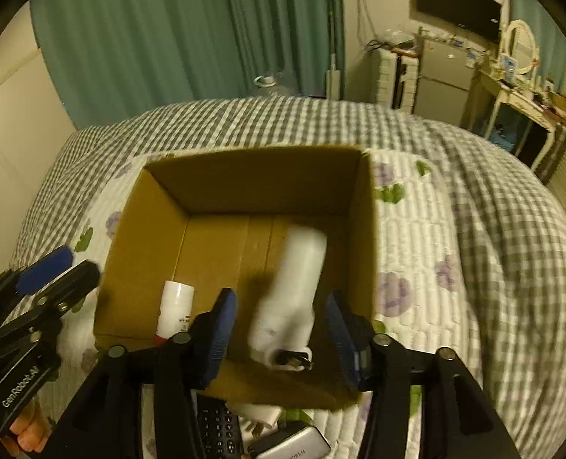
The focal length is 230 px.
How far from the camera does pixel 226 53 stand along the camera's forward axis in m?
1.417

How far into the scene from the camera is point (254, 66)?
1.674 m

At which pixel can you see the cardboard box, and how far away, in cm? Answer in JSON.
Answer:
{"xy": [253, 178], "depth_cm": 21.3}

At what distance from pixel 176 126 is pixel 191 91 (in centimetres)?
110.6

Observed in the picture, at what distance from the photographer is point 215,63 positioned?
134.0cm

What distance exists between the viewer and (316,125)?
1.156 feet

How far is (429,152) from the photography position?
0.288m

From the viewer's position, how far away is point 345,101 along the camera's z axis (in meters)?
0.392

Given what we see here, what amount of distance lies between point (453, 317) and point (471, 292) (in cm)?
3.8

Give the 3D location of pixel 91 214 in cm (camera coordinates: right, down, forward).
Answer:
(-31.4, -2.7, 28.3)

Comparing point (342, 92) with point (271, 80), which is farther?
point (342, 92)

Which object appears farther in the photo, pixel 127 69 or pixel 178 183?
pixel 127 69

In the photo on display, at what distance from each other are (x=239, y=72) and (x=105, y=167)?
72.44 inches

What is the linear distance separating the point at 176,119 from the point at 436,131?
1.704 ft

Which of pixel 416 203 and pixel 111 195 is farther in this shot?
pixel 111 195

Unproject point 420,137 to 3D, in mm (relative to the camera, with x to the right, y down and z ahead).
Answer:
(227, -152, 310)

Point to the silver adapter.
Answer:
[294,451]

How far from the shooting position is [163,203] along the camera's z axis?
238mm

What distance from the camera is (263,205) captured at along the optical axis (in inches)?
10.15

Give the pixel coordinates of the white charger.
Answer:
(290,294)
